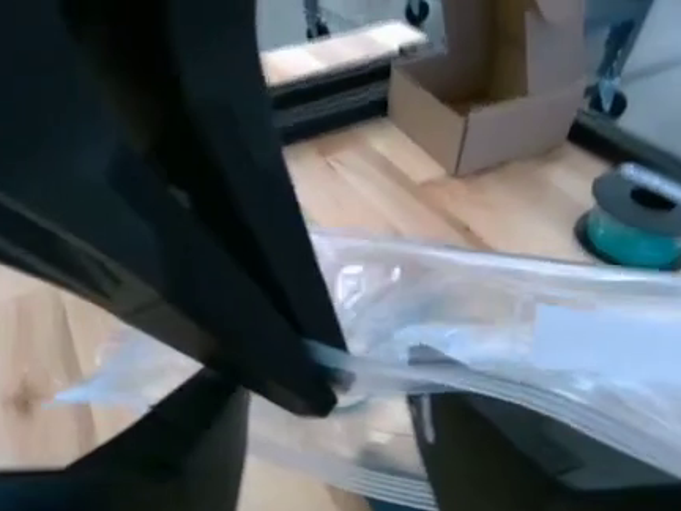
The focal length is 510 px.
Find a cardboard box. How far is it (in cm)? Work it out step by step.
Position in the image: (473, 126)
Opposite edges: (390, 87), (584, 87)
Size in the image = 584 − 390 = 194 px
True size ≈ 14.5 cm
Distance = focal length × true size / size in the image = 510 × 14.5 / 194 = 38.1 cm
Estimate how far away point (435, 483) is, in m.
0.095
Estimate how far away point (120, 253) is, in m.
0.067
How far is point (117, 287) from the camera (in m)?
0.076
